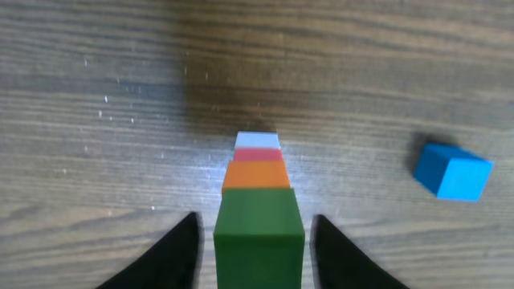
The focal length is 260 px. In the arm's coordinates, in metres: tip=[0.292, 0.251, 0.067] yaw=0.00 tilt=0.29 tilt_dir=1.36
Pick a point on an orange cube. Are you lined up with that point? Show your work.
Orange cube: at (256, 173)
Going straight down, the gripper lands at: (258, 224)
Gap right in the image ≈ -0.001 m
Gap up in the image ≈ 0.013 m
Image right, in the arm's axes = (cos(yaw), sin(yaw)) = (cos(0.00), sin(0.00)) = (1.000, 0.000)
Image up, in the arm's axes = (-sin(yaw), cos(yaw)) = (0.000, 1.000)
Move = gap right · image right + gap up · image up = -0.001 · (1.000, 0.000) + 0.013 · (0.000, 1.000) = (-0.001, 0.013) m
Goal = tip + move = (0.292, 0.251) + (-0.001, 0.013) = (0.291, 0.264) m
Length of the move = √((-0.001)² + 0.013²) = 0.013 m
Lined up (within 0.02 m)? 0.013 < 0.02, so yes
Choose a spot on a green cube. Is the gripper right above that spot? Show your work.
Green cube: at (259, 233)
Going straight down, the gripper lands at: (258, 224)
Gap right in the image ≈ 0.000 m
Gap up in the image ≈ 0.011 m, after correcting for the viewing angle (in raw pixels, the point is below the landing spot)
Image right, in the arm's axes = (cos(yaw), sin(yaw)) = (cos(0.00), sin(0.00)) = (1.000, 0.000)
Image up, in the arm's axes = (-sin(yaw), cos(yaw)) = (0.000, 1.000)
Move = gap right · image right + gap up · image up = 0.000 · (1.000, 0.000) + 0.011 · (0.000, 1.000) = (0.000, 0.011) m
Goal = tip + move = (0.292, 0.251) + (0.000, 0.011) = (0.292, 0.262) m
Length of the move = √(0.000² + 0.011²) = 0.011 m
Lined up (within 0.02 m)? 0.011 < 0.02, so yes
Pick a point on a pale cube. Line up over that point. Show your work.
Pale cube: at (257, 140)
Going straight down, the gripper lands at: (258, 224)
Gap right in the image ≈ -0.001 m
Gap up in the image ≈ 0.014 m
Image right, in the arm's axes = (cos(yaw), sin(yaw)) = (cos(0.00), sin(0.00)) = (1.000, 0.000)
Image up, in the arm's axes = (-sin(yaw), cos(yaw)) = (0.000, 1.000)
Move = gap right · image right + gap up · image up = -0.001 · (1.000, 0.000) + 0.014 · (0.000, 1.000) = (-0.001, 0.014) m
Goal = tip + move = (0.292, 0.251) + (-0.001, 0.014) = (0.291, 0.265) m
Length of the move = √((-0.001)² + 0.014²) = 0.014 m
Lined up before the move (within 0.02 m)? 0.014 < 0.02, so yes
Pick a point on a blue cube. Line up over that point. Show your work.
Blue cube: at (452, 173)
Going straight down, the gripper lands at: (258, 224)
Gap right in the image ≈ 0.113 m
Gap up in the image ≈ -0.007 m, after correcting for the viewing angle (in raw pixels, the point is above the landing spot)
Image right, in the arm's axes = (cos(yaw), sin(yaw)) = (cos(0.00), sin(0.00)) = (1.000, 0.000)
Image up, in the arm's axes = (-sin(yaw), cos(yaw)) = (0.000, 1.000)
Move = gap right · image right + gap up · image up = 0.113 · (1.000, 0.000) + (-0.007) · (0.000, 1.000) = (0.113, -0.007) m
Goal = tip + move = (0.292, 0.251) + (0.113, -0.007) = (0.405, 0.244) m
Length of the move = √(0.113² + (-0.007)²) = 0.113 m
Lined up before the move (within 0.02 m)? 0.113 ≥ 0.02, so no
